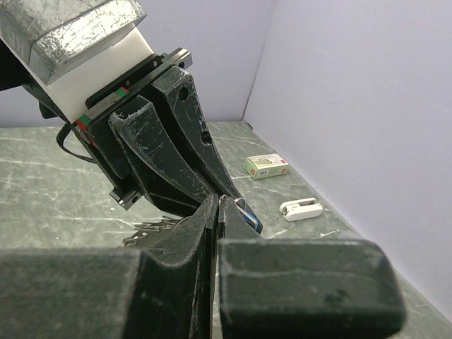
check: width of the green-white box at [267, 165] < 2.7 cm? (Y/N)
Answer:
N
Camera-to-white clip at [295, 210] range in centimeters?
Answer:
62.0 cm
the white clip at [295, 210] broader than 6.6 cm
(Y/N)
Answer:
N
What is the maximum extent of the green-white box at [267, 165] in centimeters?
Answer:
11.8 cm
